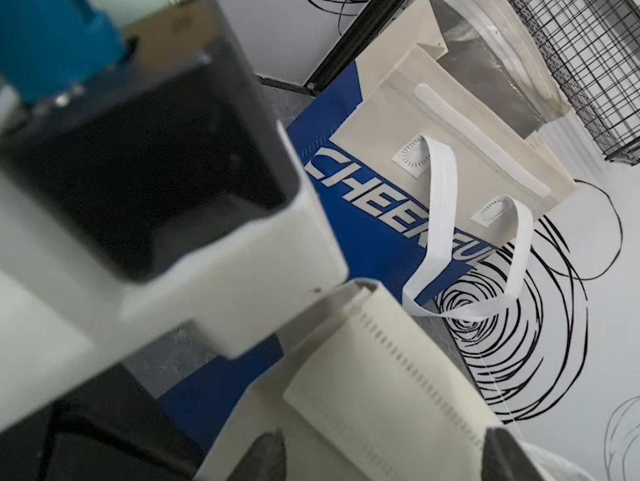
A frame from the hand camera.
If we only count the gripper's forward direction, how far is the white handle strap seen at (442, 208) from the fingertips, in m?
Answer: 0.191 metres
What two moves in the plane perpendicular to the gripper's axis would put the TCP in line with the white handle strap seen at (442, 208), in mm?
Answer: right: 36 millimetres / down: 44 millimetres
